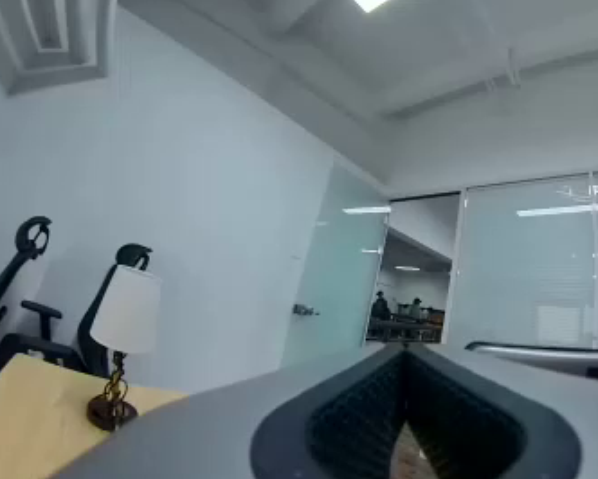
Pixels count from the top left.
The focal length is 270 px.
Find the distance between the spot at pixel (x=577, y=31) and the camera.
Approx. 3.3 feet.

Less than 3.4 feet between the lens and the spot at pixel (x=472, y=94)? Answer yes or no.
No.

How far does the camera sit from the spot at pixel (x=386, y=42)?
Approx. 6.7 feet.

Depth reading at the spot at pixel (x=541, y=87)?
Approx. 5.1 feet.

